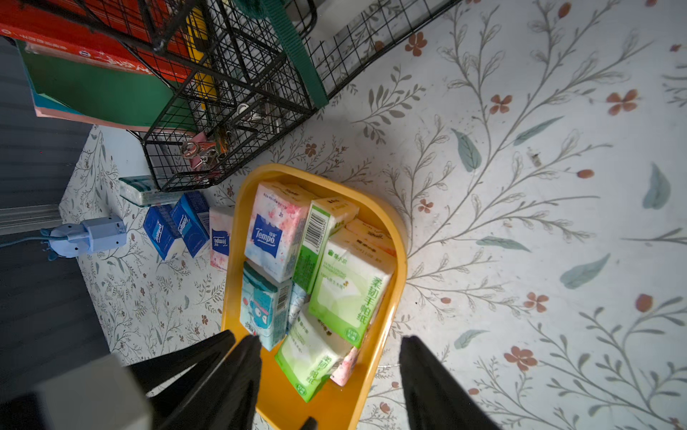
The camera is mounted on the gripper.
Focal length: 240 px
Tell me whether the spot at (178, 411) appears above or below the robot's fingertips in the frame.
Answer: In the frame, the spot at (178, 411) is below the robot's fingertips.
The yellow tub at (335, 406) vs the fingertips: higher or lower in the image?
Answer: In the image, the yellow tub at (335, 406) appears lower than the fingertips.
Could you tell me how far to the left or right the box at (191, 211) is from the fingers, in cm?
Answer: With respect to the gripper tips, the lateral displacement of the box at (191, 211) is 20.2 cm to the left.
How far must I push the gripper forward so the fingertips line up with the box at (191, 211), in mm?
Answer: For the fingertips to be even with the box at (191, 211), the arm must advance 240 mm.
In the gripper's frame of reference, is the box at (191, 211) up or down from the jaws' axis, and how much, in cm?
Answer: The up/down move of the end effector in its own frame that lines it up with the box at (191, 211) is 6.5 cm down.
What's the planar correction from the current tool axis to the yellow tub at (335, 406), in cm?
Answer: The sideways and vertical offset from the gripper's axis to the yellow tub at (335, 406) is 0.1 cm to the right and 20.1 cm down.
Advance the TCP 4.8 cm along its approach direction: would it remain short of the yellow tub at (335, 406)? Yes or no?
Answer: yes
